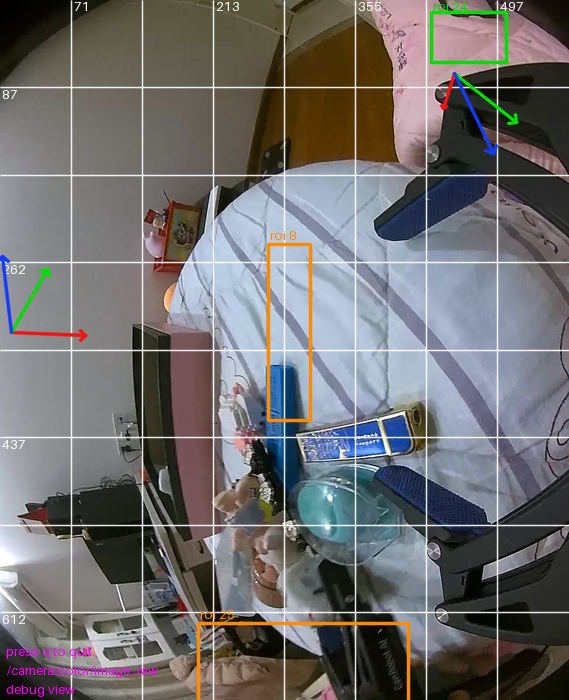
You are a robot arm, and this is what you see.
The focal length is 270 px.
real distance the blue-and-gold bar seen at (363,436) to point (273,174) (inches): 62.1
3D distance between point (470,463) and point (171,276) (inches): 57.1
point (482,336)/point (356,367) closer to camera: point (482,336)
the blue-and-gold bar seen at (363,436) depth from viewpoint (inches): 4.8
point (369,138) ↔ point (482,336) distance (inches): 46.6
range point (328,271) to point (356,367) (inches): 2.2
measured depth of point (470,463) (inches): 3.6
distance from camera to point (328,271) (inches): 5.8
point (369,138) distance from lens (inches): 32.7
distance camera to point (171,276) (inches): 49.3
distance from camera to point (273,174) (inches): 50.1
